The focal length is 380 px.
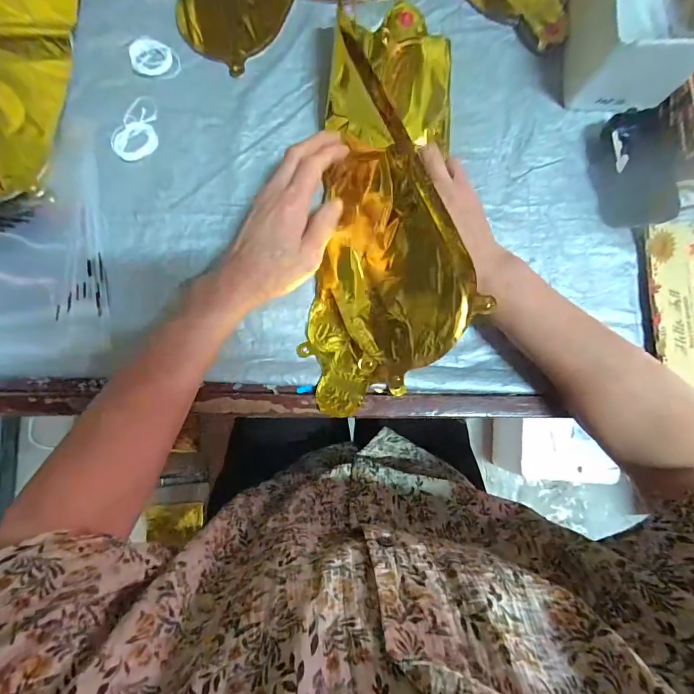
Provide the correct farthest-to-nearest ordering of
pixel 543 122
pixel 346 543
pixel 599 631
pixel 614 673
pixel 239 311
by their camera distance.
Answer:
pixel 543 122, pixel 239 311, pixel 346 543, pixel 599 631, pixel 614 673

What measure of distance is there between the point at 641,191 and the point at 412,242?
254 millimetres

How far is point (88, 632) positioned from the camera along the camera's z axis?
0.635 feet

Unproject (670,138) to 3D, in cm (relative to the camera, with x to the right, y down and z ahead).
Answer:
(31.3, -20.0, 39.4)

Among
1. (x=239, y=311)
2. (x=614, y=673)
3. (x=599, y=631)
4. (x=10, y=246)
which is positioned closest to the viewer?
(x=614, y=673)

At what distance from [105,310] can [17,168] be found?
0.539ft

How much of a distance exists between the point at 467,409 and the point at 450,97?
319 millimetres

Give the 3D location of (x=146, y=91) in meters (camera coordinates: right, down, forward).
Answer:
(-0.208, -0.263, 0.401)

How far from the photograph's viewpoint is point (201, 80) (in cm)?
40.7

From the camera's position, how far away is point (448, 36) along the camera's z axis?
0.42 metres

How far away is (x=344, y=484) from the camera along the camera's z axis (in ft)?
1.32

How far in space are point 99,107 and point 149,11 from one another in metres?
0.12

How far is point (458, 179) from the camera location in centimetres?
36.3

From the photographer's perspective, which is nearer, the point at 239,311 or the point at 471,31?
the point at 239,311

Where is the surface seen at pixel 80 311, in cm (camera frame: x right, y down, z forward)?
(-25.2, -3.2, 35.7)

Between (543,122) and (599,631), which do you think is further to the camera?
(543,122)

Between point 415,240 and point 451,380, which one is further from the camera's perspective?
point 451,380

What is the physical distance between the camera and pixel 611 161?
411mm

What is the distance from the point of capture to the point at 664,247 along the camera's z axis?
1.267 ft

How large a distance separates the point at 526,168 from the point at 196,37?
0.37 metres

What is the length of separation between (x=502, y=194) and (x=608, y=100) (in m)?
0.13

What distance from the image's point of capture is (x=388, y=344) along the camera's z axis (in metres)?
0.34

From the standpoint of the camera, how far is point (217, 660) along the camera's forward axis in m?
0.19
